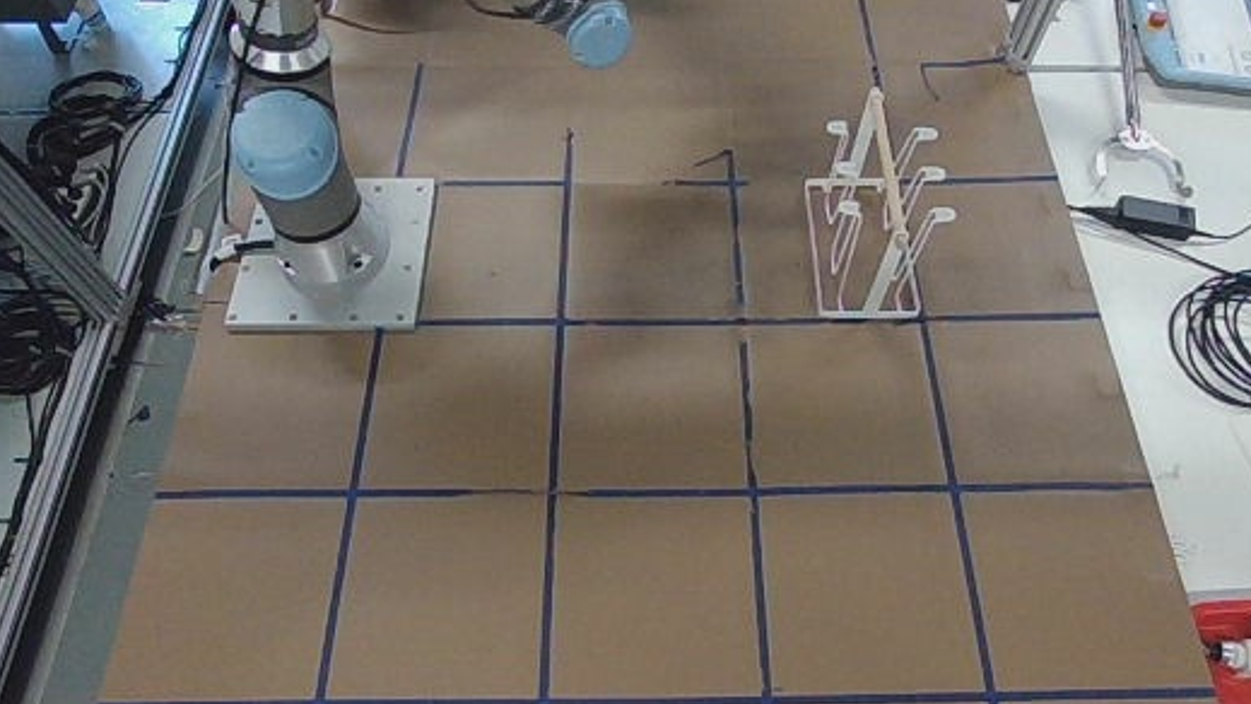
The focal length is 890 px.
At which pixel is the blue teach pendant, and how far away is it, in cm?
(1194, 30), 151.4 cm
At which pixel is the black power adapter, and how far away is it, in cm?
(1146, 215), 133.5 cm
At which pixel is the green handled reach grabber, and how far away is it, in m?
(1134, 136), 1.413 m
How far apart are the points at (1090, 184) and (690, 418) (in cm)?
77.8
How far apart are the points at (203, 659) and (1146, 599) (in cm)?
104.1
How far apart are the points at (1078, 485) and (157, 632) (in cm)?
106.7
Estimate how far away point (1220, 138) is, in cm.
143.4
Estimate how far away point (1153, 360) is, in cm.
122.8
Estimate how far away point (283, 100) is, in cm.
104.6
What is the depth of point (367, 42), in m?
1.441
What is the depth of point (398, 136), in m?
1.345
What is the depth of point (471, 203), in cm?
128.4
